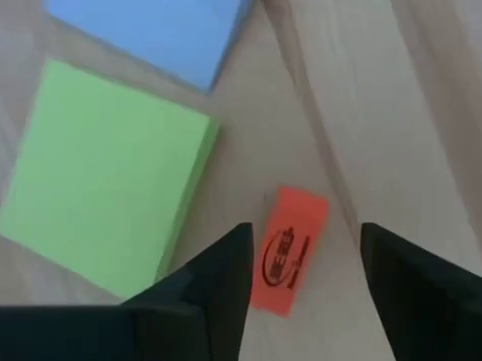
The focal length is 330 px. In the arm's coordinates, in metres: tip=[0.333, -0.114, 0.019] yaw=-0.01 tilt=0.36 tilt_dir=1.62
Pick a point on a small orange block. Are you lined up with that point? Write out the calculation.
Small orange block: pixel (289, 253)
Going straight down, the gripper lands at: (305, 230)
Gap right in the image ~ -0.007 m
Gap up in the image ~ -0.009 m
Image right, in the arm's axes = (cos(yaw), sin(yaw)) = (cos(-0.01), sin(-0.01)) = (1.000, -0.010)
Image up, in the arm's axes = (-sin(yaw), cos(yaw)) = (0.010, 1.000)
Move = gap right * image right + gap up * image up = -0.007 * (1.000, -0.010) + (-0.009) * (0.010, 1.000) = (-0.007, -0.009) m
Target = tip + move = (0.333, -0.114) + (-0.007, -0.009) = (0.326, -0.123) m
Distance to move = sqrt((-0.007)**2 + (-0.009)**2) = 0.011 m
Lined up (within 0.02 m)? 0.011 < 0.02, so yes
